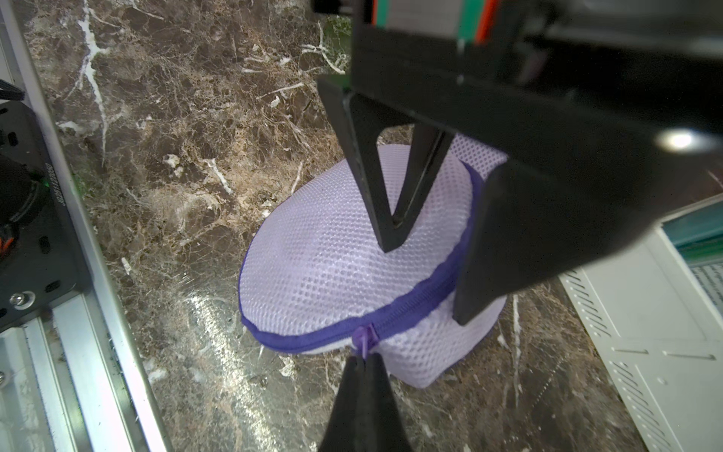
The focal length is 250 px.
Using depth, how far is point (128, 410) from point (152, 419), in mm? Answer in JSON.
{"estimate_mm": 19}
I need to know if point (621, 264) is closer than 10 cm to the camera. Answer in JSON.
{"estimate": false}
